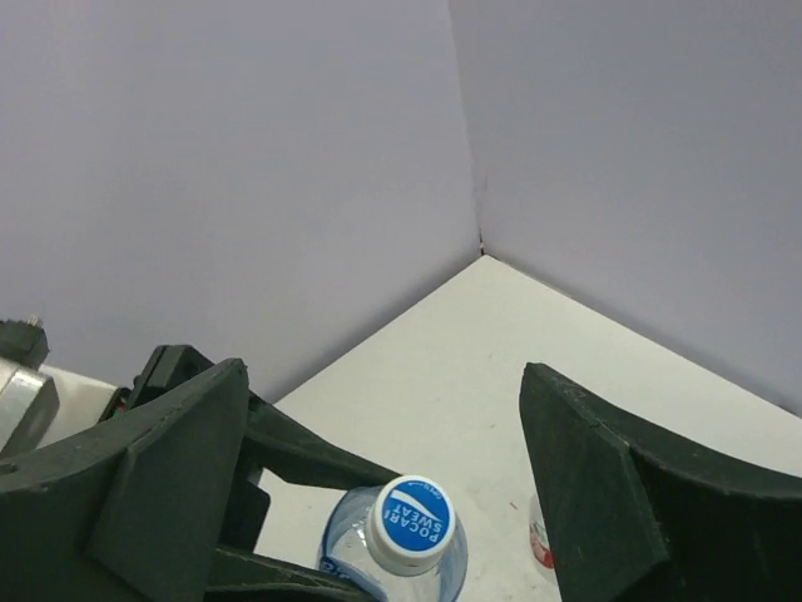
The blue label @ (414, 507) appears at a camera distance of 0.195 metres.
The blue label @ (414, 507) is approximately 0.024 metres in width.
